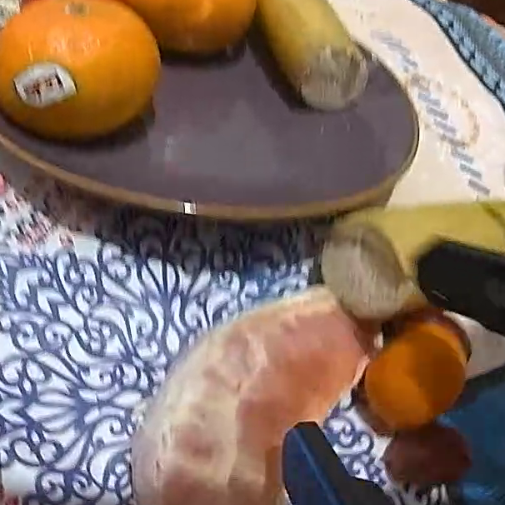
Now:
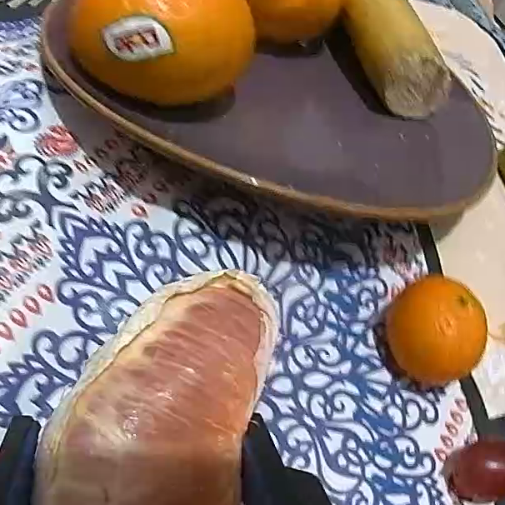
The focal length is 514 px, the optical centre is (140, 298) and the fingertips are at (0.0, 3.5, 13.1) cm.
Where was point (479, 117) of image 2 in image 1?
[403, 98]
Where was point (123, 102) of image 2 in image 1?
[43, 142]
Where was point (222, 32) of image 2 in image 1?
[123, 65]
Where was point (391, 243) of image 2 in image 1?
[312, 238]
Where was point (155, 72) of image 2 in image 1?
[66, 112]
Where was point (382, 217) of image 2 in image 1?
[299, 216]
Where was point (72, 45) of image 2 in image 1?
out of view
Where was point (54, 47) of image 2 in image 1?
out of view
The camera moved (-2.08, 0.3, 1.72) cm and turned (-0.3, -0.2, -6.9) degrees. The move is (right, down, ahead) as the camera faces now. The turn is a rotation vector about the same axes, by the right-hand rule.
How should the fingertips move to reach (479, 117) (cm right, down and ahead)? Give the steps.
Match in image 1: (403, 98)
Lens distortion: too large to triangulate
Depth: about 17.9 cm
Right of the camera: about 14.9 cm
Down from the camera: about -7.9 cm
Offset = (right, down, depth) - fingertips = (14.9, -7.9, 17.9) - (0.0, 3.5, 13.1) = (14.9, -11.4, 4.8) cm
If I closed now, would that point be between the fingertips? no
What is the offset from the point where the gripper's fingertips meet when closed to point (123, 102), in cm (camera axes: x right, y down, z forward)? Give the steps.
Match in image 1: (43, 142)
Lens distortion: significant, but it mostly cancels in the depth
With the camera's turn undone = (43, 142) rotated by (0.3, 0.2, 6.9) degrees = (64, 129)
Parallax in x = 64 - 123 = -59 px
Pixels from centre = 64 - 140 = -76 px
Depth = (focal length * move right - pixels from centre * move ahead) / parallax = (514 * (-2.08) - (-76) * 1.72) / (-59) = (-1069.12 - (-130.72)) / (-59) = -938.4 / (-59) = 15.9 cm
Right of the camera: about -0.5 cm
Down from the camera: about -6.4 cm
Offset = (right, down, depth) - fingertips = (-0.5, -6.4, 15.9) - (0.0, 3.5, 13.1) = (-0.5, -9.9, 2.8) cm
If I closed now, would that point be between the fingertips? no
